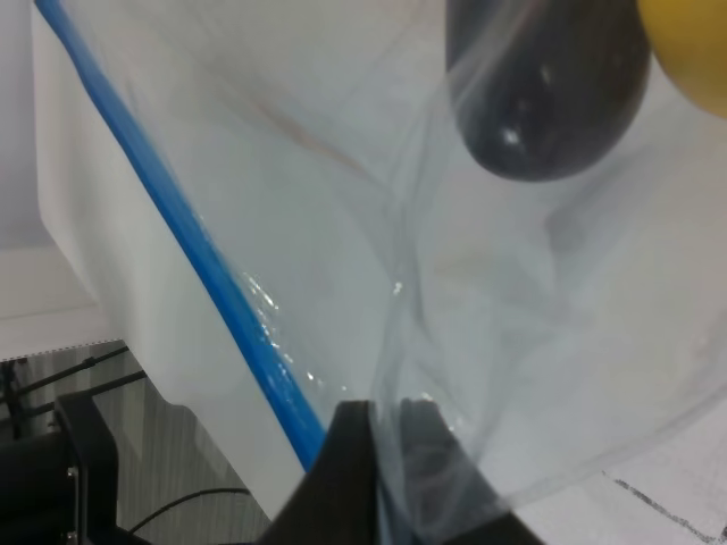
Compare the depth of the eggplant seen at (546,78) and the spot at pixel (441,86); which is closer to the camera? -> For the eggplant seen at (546,78) versus the spot at pixel (441,86), closer to the camera is the eggplant seen at (546,78).
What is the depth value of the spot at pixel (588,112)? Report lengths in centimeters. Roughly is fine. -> Along the camera's viewing axis, the spot at pixel (588,112) is 20 centimeters out.
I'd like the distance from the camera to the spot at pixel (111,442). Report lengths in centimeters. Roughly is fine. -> Relative to the camera, the spot at pixel (111,442) sits at a depth of 10 centimeters.
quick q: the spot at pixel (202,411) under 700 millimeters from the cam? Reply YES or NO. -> YES.
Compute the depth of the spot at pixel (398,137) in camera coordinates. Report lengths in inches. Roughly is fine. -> Measured from the camera, the spot at pixel (398,137) is 12 inches away.
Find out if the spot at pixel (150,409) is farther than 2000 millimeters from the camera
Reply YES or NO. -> YES.
